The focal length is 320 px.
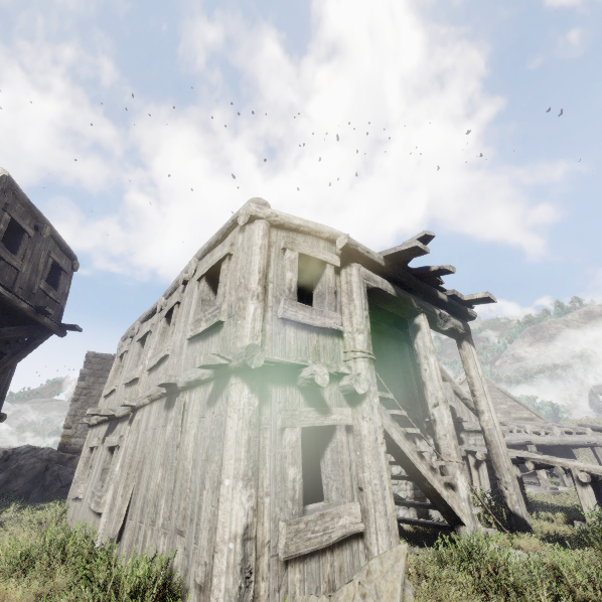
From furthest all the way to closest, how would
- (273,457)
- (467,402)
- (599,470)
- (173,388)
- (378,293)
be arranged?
(467,402), (599,470), (378,293), (173,388), (273,457)

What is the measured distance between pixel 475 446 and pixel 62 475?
16.8 m

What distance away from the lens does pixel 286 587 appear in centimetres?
344

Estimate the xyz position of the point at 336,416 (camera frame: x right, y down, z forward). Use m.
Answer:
(0.52, 1.69, 4.76)

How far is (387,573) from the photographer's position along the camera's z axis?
3405 millimetres

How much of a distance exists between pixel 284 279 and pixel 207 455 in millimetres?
2706

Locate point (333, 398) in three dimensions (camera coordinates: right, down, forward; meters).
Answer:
(0.51, 1.49, 4.99)

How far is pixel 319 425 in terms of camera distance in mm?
4472

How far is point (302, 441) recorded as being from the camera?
600cm

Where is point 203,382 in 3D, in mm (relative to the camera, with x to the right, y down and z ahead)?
(-1387, 1154, 4625)

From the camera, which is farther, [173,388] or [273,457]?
[173,388]

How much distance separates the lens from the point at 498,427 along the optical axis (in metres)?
7.71

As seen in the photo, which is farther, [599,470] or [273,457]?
[599,470]

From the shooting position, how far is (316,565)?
3767 millimetres

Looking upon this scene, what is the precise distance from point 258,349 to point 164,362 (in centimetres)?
358

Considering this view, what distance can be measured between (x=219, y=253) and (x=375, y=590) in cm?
493

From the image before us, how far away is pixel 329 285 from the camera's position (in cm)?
585

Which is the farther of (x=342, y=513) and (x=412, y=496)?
(x=412, y=496)

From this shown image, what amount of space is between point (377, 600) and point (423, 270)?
5.62 metres

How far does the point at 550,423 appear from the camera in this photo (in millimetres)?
19455

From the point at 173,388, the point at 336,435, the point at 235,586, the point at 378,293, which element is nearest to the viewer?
the point at 235,586

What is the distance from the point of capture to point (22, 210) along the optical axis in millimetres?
9794

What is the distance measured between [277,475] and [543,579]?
336cm
